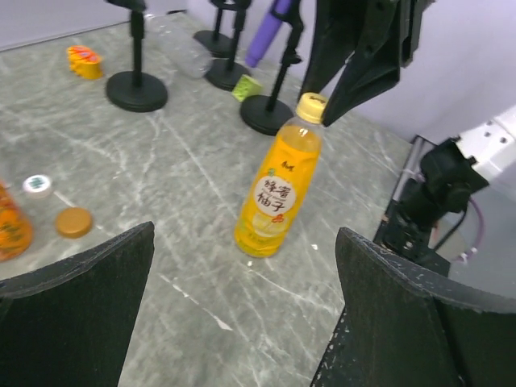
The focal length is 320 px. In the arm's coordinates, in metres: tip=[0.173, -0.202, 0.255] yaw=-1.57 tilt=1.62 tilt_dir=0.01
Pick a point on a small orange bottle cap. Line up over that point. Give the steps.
Small orange bottle cap: at (74, 221)
Where the gripper would land: (191, 366)
Gap right in the picture ~ -0.165 m
Gap up in the picture ~ 0.142 m
Picture right, in the arm's axes = (cos(yaw), sin(yaw)) = (cos(-1.57), sin(-1.57)) = (0.001, -1.000)
Picture up, in the arm's axes = (-sin(yaw), cos(yaw)) = (1.000, 0.001)
Move = gap right * picture right + gap up * picture up = -0.165 * (0.001, -1.000) + 0.142 * (1.000, 0.001) = (0.142, 0.165) m
Target = tip + move = (0.173, -0.202) + (0.142, 0.165) = (0.315, -0.037) m
Length of the move = sqrt(0.142**2 + 0.165**2) = 0.218 m
Lined up before the move (within 0.02 m)? 0.218 >= 0.02, so no
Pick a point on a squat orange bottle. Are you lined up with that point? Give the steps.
Squat orange bottle: at (14, 225)
Where the gripper would land: (191, 366)
Gap right in the picture ~ -0.199 m
Gap up in the picture ~ 0.099 m
Picture right, in the arm's axes = (cos(yaw), sin(yaw)) = (cos(-1.57), sin(-1.57)) = (0.001, -1.000)
Picture up, in the arm's axes = (-sin(yaw), cos(yaw)) = (1.000, 0.001)
Move = gap right * picture right + gap up * picture up = -0.199 * (0.001, -1.000) + 0.099 * (1.000, 0.001) = (0.099, 0.199) m
Target = tip + move = (0.173, -0.202) + (0.099, 0.199) = (0.272, -0.003) m
Length of the move = sqrt(0.099**2 + 0.199**2) = 0.222 m
Lined up (within 0.02 m)? 0.222 >= 0.02, so no
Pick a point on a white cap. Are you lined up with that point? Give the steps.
White cap: at (38, 185)
Where the gripper would land: (191, 366)
Gap right in the picture ~ -0.225 m
Gap up in the picture ~ 0.186 m
Picture right, in the arm's axes = (cos(yaw), sin(yaw)) = (cos(-1.57), sin(-1.57)) = (0.001, -1.000)
Picture up, in the arm's axes = (-sin(yaw), cos(yaw)) = (1.000, 0.001)
Move = gap right * picture right + gap up * picture up = -0.225 * (0.001, -1.000) + 0.186 * (1.000, 0.001) = (0.186, 0.225) m
Target = tip + move = (0.173, -0.202) + (0.186, 0.225) = (0.359, 0.023) m
Length of the move = sqrt(0.186**2 + 0.225**2) = 0.292 m
Lined up (within 0.02 m)? 0.292 >= 0.02, so no
